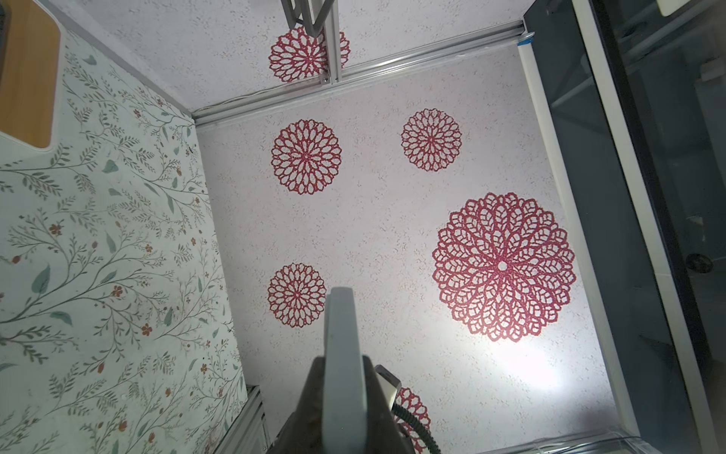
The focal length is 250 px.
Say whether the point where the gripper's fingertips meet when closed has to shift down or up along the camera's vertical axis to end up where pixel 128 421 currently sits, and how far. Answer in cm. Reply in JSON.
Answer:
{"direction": "down", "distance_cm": 20.1}

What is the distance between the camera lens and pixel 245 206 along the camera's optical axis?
0.748 meters

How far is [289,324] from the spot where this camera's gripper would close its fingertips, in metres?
0.679

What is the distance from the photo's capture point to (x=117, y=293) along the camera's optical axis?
1.224 ft

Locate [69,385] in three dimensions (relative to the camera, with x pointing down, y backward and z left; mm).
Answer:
(172, -290, 310)

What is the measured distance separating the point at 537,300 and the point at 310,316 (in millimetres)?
624

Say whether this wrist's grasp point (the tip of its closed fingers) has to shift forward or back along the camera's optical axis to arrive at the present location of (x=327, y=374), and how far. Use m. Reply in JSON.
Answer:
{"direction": "back", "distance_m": 0.022}

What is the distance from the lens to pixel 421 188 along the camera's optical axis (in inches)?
28.49

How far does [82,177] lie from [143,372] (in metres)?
0.281

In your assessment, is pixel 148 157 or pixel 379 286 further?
pixel 379 286

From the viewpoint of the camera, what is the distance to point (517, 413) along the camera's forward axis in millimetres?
675

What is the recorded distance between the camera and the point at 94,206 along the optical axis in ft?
1.203

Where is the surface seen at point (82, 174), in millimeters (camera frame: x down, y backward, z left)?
(-67, -358, 365)

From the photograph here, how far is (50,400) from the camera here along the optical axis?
0.270 meters

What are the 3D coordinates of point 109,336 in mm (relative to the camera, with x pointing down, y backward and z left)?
(143, -347, 316)

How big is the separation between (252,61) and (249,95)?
0.125 metres

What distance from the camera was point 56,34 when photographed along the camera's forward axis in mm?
305

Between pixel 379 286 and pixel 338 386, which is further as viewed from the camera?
pixel 379 286

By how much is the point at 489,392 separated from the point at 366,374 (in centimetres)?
81.3

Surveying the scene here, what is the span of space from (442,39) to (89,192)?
84.8 cm

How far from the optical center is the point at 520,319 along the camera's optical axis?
0.689 meters

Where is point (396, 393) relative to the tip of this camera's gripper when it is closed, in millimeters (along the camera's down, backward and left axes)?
(98, -145, -53)

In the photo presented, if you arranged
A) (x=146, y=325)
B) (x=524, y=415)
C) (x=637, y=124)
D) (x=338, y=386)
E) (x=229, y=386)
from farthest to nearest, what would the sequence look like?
(x=637, y=124)
(x=524, y=415)
(x=229, y=386)
(x=146, y=325)
(x=338, y=386)

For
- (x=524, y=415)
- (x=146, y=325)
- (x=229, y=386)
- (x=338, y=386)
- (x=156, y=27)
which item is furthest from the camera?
(x=524, y=415)

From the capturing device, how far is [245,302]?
2.399ft

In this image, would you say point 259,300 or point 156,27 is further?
point 259,300

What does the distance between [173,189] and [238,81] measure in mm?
320
